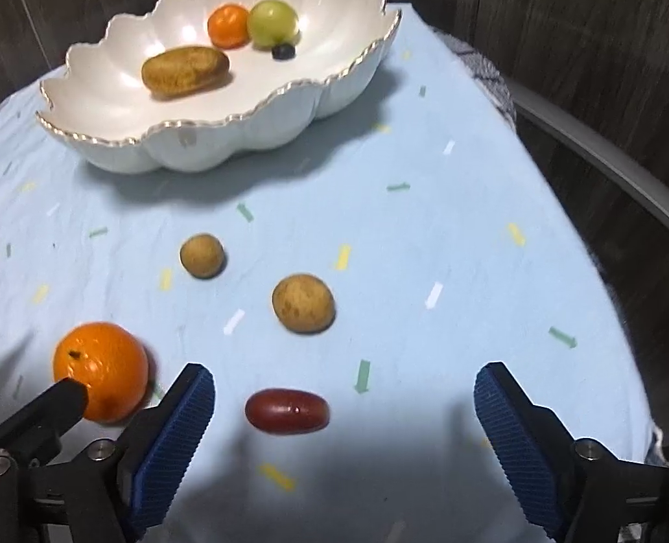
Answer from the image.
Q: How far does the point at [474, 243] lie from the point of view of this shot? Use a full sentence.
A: The point at [474, 243] sits 0.203 m from the camera.
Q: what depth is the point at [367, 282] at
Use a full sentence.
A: By my estimate, the point at [367, 282] is 0.196 m from the camera.
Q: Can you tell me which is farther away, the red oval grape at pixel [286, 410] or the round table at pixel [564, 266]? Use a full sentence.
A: Of the pair the red oval grape at pixel [286, 410] and the round table at pixel [564, 266], the one farther out is the round table.
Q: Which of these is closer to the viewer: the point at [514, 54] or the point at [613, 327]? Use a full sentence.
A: Checking the point at [514, 54] against the point at [613, 327], the one with less depth is the point at [613, 327].
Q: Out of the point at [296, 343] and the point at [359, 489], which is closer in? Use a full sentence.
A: Looking at the point at [296, 343] and the point at [359, 489], what sits nearer the lens is the point at [359, 489].
